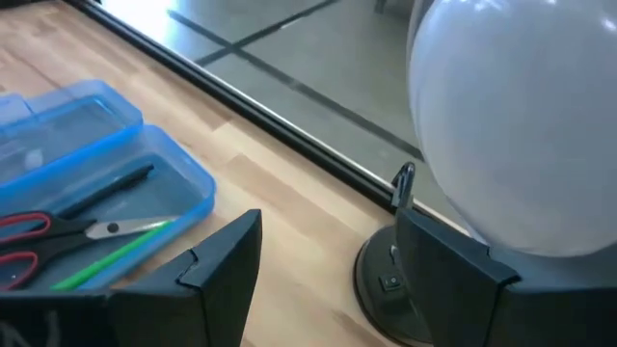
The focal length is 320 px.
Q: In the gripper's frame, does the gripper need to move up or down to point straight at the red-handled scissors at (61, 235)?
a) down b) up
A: a) down
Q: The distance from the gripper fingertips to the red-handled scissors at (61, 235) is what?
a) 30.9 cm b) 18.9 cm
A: a) 30.9 cm
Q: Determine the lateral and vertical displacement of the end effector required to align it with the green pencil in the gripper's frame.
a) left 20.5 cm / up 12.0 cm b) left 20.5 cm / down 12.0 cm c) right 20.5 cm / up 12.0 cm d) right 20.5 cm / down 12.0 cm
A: b) left 20.5 cm / down 12.0 cm
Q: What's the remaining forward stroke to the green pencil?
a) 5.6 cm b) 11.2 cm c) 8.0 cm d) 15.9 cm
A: b) 11.2 cm
